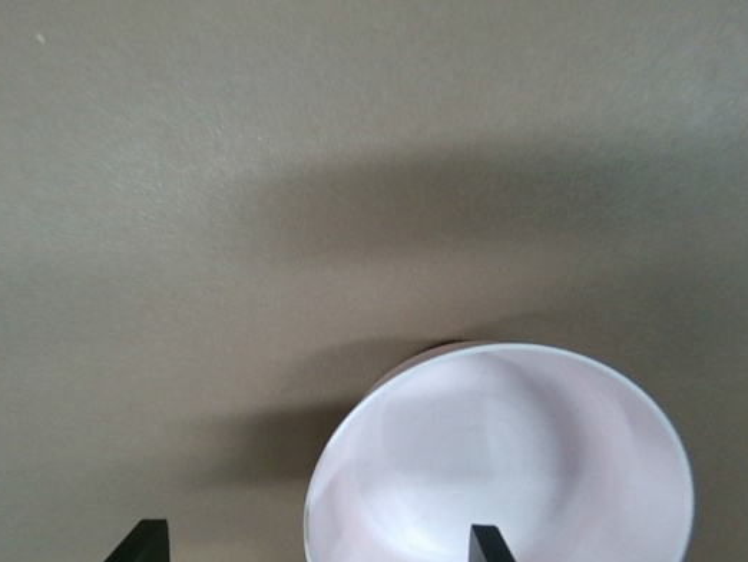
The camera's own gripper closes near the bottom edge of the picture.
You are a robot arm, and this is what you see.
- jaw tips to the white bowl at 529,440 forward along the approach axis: 0.04 meters
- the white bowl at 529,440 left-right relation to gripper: right
